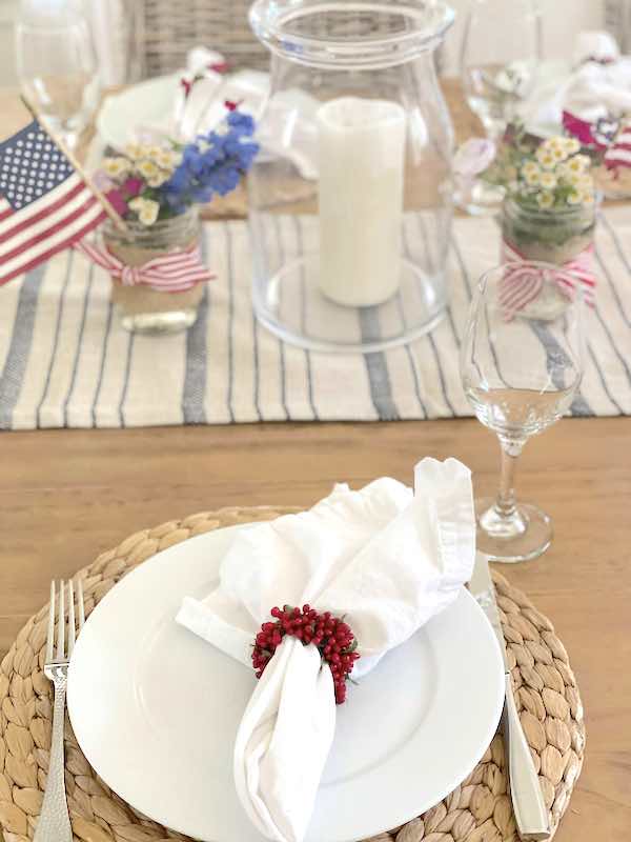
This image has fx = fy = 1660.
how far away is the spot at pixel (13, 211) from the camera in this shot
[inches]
Estimated at 46.6 inches.
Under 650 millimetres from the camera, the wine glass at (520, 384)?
no
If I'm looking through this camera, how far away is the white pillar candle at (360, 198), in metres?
1.199 metres or so.
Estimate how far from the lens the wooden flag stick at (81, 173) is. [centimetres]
The camera is 117.0 centimetres from the wooden flag stick at (81, 173).
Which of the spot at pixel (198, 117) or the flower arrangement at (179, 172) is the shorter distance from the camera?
Going with the flower arrangement at (179, 172).
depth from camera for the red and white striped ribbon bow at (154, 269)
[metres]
1.197 metres.
